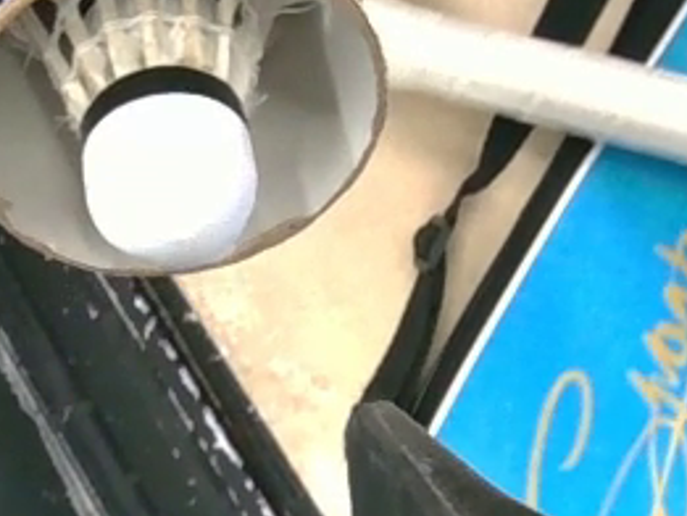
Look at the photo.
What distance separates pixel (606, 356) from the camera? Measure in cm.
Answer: 39.1cm.
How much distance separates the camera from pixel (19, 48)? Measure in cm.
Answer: 16.2cm.
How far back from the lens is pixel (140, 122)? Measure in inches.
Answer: 6.2in.
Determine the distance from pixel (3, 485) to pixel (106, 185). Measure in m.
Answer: 0.323m.
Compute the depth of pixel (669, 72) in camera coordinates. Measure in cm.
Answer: 39.0cm.
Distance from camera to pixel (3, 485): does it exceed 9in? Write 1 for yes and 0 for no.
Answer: 1
